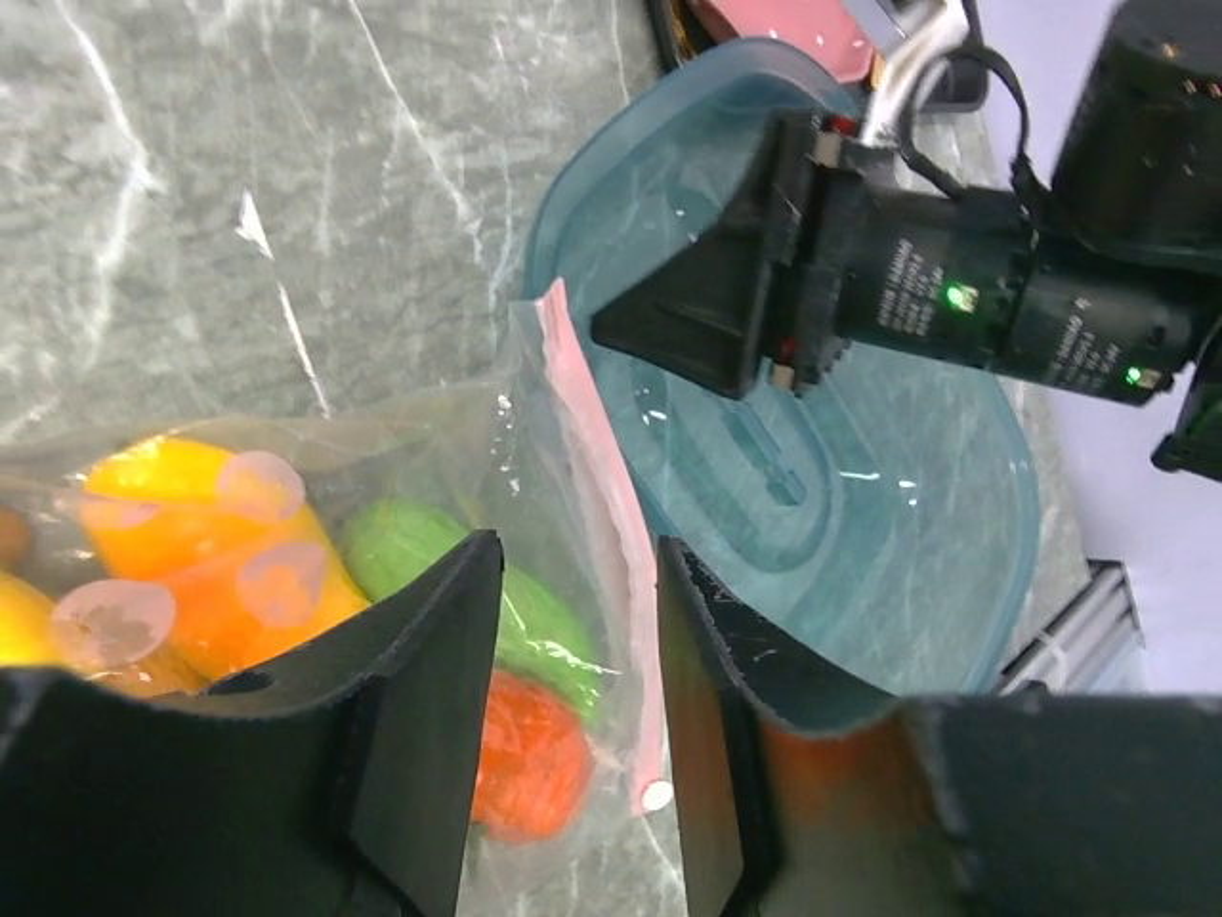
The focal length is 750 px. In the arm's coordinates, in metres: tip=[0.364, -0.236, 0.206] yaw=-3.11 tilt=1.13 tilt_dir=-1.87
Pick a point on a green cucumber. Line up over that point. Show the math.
Green cucumber: pixel (392, 539)
Going straight down, the gripper lands at: (358, 559)
Error right in the image ≈ 0.011 m
Error up in the image ≈ 0.008 m
Image right, in the arm's axes = (cos(yaw), sin(yaw)) = (cos(-3.11), sin(-3.11)) = (-1.000, -0.032)
Image up, in the arm's axes = (-sin(yaw), cos(yaw)) = (0.032, -1.000)
Move = error right * image right + error up * image up = 0.011 * (-1.000, -0.032) + 0.008 * (0.032, -1.000) = (-0.011, -0.008) m
New position = tip + move = (0.364, -0.236) + (-0.011, -0.008) = (0.353, -0.244) m
Length of the move = sqrt((-0.011)^2 + (-0.008)^2) = 0.014 m
Lined up before the move (within 0.02 m)? 0.014 < 0.02, so yes
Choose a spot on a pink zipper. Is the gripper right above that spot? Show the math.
Pink zipper: pixel (562, 371)
Going straight down, the gripper lands at: (358, 559)
Error right in the image ≈ 0.049 m
Error up in the image ≈ 0.064 m
Image right, in the arm's axes = (cos(yaw), sin(yaw)) = (cos(-3.11), sin(-3.11)) = (-1.000, -0.032)
Image up, in the arm's axes = (-sin(yaw), cos(yaw)) = (0.032, -1.000)
Move = error right * image right + error up * image up = 0.049 * (-1.000, -0.032) + 0.064 * (0.032, -1.000) = (-0.047, -0.066) m
New position = tip + move = (0.364, -0.236) + (-0.047, -0.066) = (0.317, -0.302) m
Length of the move = sqrt((-0.047)^2 + (-0.066)^2) = 0.081 m
Lined up (within 0.02 m)? 0.081 >= 0.02, so no
